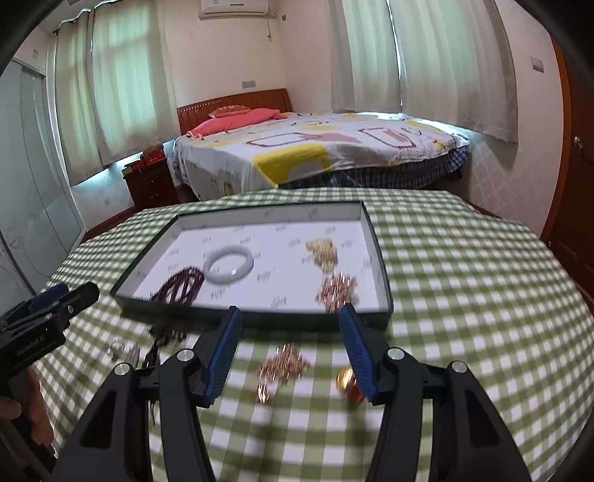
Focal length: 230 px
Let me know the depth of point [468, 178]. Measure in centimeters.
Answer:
It's roughly 114.4 centimeters from the lens.
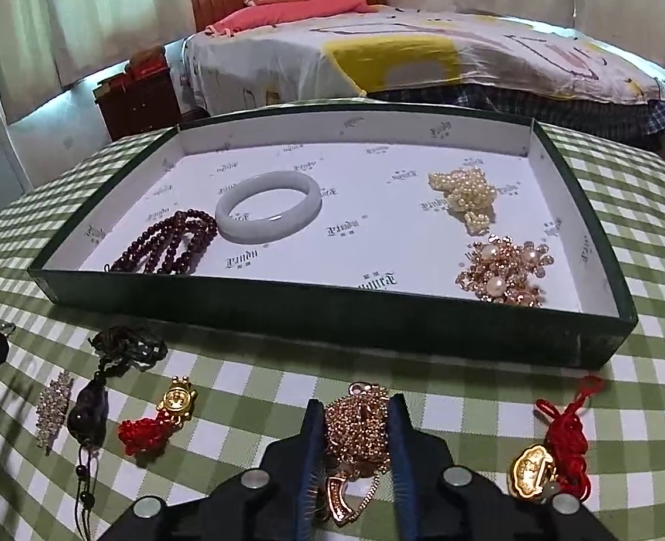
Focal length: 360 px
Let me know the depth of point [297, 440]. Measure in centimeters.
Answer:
It's roughly 8.9 centimeters from the lens.
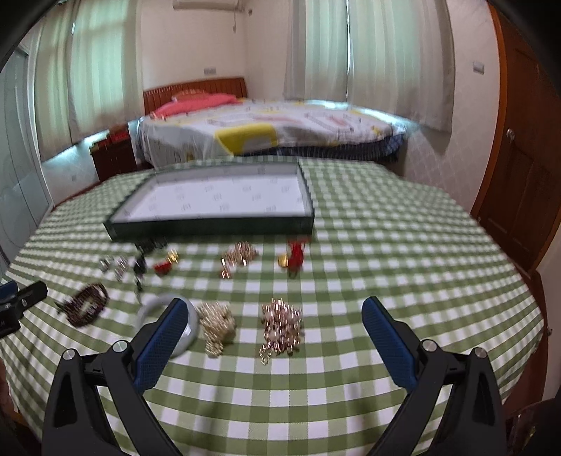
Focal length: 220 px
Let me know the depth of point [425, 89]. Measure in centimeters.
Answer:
It's roughly 90.2 centimeters from the lens.
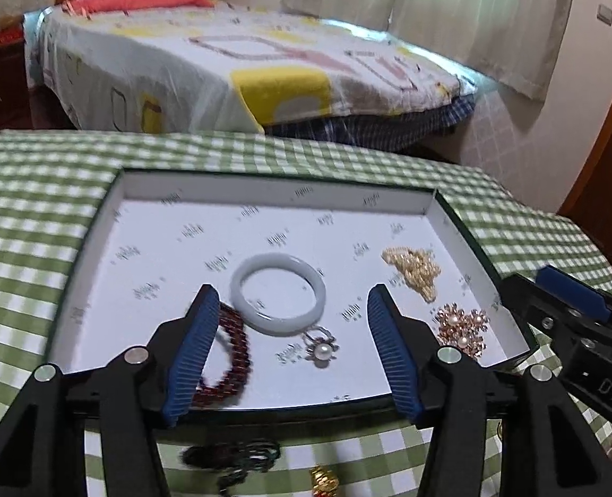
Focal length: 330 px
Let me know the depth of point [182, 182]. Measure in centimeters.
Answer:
It's roughly 28.0 centimeters from the lens.
